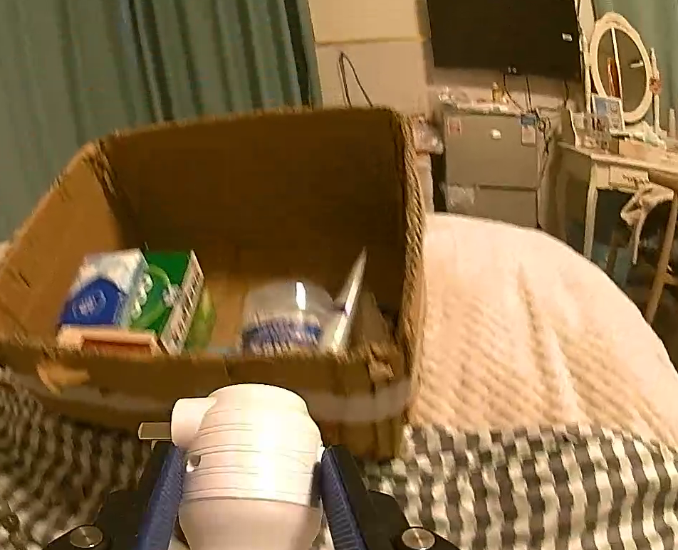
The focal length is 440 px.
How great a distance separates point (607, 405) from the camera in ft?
0.895

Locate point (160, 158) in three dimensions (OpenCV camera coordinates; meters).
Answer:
(-0.152, -0.108, 0.358)

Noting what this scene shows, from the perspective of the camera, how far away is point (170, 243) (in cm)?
43.3

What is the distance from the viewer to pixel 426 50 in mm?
1842

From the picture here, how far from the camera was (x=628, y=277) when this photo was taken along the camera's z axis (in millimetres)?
1626

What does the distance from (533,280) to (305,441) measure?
1.079 ft

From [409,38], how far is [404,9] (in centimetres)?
14.9

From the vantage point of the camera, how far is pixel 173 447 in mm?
101

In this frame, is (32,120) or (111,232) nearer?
(111,232)

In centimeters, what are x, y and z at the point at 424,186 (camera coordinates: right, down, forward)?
(34.5, -35.3, 169.8)

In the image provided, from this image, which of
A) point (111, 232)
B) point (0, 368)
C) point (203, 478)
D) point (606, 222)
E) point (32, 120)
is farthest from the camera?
point (606, 222)

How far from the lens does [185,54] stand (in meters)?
2.027

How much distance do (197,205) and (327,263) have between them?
0.438ft

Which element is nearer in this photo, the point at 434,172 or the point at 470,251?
the point at 470,251

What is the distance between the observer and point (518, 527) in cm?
21.5

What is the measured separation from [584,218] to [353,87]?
1179mm

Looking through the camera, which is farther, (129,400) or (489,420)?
(489,420)

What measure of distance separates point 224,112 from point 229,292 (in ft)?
6.576

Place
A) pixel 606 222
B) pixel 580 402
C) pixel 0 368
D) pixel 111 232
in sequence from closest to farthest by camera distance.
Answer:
pixel 0 368 < pixel 580 402 < pixel 111 232 < pixel 606 222

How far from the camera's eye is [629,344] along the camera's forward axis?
30.5cm

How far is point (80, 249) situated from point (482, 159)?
160.1 centimetres

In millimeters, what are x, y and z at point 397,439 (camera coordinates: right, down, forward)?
(39, 100, 258)

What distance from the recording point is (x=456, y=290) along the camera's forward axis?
0.391m
